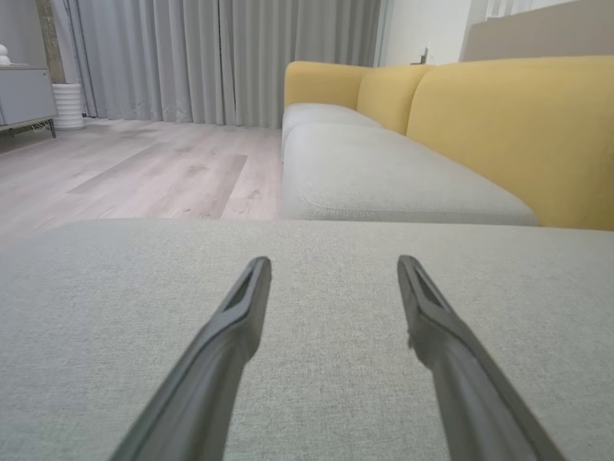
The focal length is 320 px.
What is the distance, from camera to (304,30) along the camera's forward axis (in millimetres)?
3372

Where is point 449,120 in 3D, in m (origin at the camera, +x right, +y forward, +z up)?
(0.555, 1.201, 0.430)

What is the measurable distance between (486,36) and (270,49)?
2.498m

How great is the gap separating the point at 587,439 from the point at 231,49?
3.919 m

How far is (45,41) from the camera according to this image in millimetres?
2658

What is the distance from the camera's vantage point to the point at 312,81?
2.727 m

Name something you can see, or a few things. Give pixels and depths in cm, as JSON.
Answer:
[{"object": "yellow backrest", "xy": [568, 132], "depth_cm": 65.9}, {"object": "pale wooden floor", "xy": [112, 171], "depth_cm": 188.2}]

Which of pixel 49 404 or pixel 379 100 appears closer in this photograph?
pixel 49 404

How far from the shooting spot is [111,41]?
3304 millimetres

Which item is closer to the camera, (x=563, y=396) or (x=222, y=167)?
(x=563, y=396)

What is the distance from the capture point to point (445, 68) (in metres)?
1.337

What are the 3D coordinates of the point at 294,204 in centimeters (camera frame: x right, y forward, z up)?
(-2.5, 69.7, 5.5)

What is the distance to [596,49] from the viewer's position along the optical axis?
892 mm

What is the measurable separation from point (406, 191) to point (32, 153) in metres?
2.493

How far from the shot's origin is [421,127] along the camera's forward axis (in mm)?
1460

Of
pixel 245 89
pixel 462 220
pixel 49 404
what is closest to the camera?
pixel 49 404

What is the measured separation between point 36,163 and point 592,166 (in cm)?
256.8

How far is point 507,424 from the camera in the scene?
0.058m
